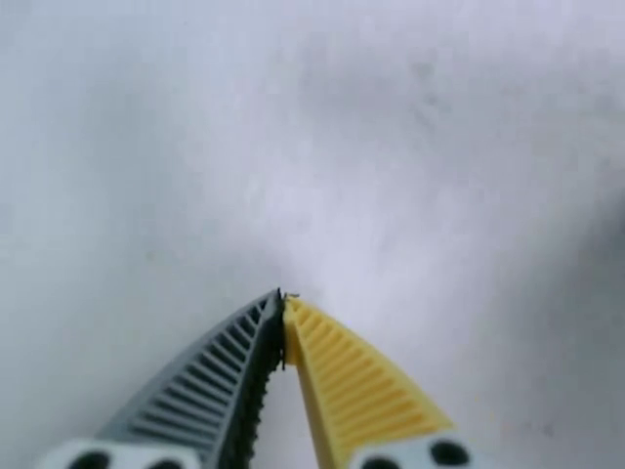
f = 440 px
Q: The point at (156, 359) and the point at (51, 147): distance, in centimetres?
A: Around 9.4 centimeters, point to point.
Q: depth from camera for the point at (51, 147)
[centimetres]
A: About 17.3 centimeters from the camera.
Q: Tell me how far into the scene the point at (457, 366) sits, measured from the camera. [centimetres]
A: It's about 13.9 centimeters away.
